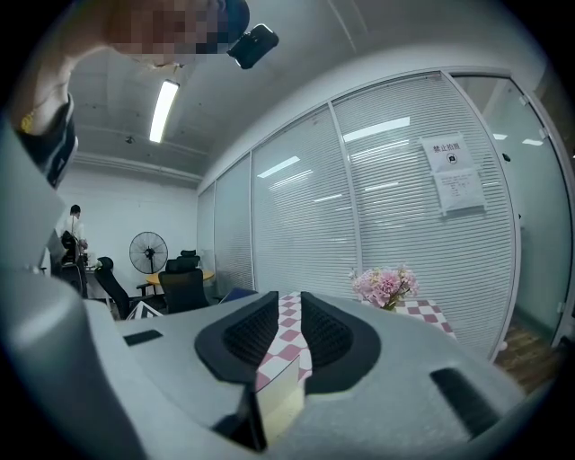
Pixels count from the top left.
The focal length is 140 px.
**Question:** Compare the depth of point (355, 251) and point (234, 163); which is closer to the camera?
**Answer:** point (355, 251)

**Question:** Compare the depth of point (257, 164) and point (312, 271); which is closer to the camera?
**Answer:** point (312, 271)

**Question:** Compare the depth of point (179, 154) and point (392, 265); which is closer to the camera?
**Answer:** point (392, 265)

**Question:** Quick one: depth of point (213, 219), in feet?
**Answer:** Its depth is about 7.3 feet.

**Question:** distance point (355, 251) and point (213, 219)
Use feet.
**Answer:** 7.5 feet

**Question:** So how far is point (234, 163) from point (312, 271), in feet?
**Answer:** I get 6.0 feet.

